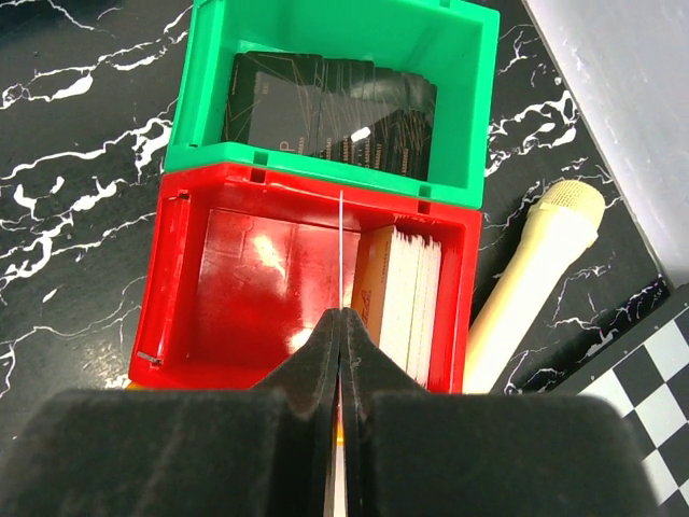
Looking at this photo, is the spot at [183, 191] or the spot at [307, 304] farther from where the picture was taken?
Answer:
The spot at [307, 304].
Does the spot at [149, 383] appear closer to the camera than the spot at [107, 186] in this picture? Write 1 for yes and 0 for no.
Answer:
1
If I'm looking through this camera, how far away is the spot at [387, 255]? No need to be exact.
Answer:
25 cm.
